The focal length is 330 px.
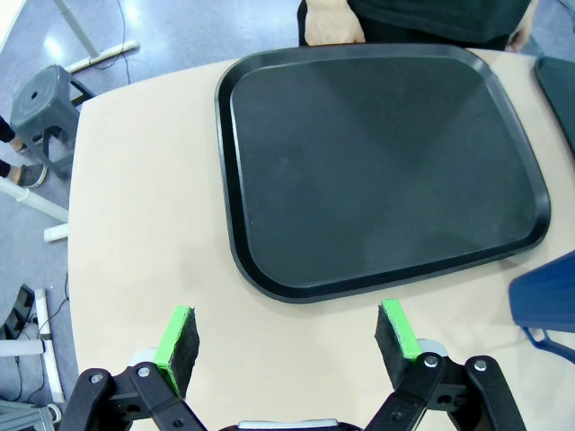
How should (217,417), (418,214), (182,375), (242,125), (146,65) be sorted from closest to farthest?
(182,375)
(217,417)
(418,214)
(242,125)
(146,65)

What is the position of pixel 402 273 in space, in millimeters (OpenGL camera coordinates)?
(100, -45, -267)

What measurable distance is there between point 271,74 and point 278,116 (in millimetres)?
56

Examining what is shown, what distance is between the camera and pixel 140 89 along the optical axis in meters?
0.325

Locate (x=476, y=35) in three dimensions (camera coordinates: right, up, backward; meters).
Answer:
(0.278, 0.272, -0.365)

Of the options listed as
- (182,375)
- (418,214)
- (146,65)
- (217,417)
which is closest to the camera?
(182,375)

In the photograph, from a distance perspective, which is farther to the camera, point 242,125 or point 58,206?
point 58,206

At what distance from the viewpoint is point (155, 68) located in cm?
136.6

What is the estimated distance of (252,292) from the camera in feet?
0.884

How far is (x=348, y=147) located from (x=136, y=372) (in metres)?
0.265

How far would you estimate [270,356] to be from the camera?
255 millimetres

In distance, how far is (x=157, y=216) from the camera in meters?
0.286

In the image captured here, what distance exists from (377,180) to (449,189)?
0.075m

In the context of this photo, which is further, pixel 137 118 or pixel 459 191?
pixel 137 118

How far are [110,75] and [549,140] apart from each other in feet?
5.716

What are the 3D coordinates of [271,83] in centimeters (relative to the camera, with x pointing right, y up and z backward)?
(-1.6, 14.3, -32.1)

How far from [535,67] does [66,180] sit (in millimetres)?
1565

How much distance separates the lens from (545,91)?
0.323 meters

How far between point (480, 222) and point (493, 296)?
0.074 m

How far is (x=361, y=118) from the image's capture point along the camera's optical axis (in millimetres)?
310

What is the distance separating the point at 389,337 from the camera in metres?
0.109

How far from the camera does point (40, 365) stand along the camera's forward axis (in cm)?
99.3
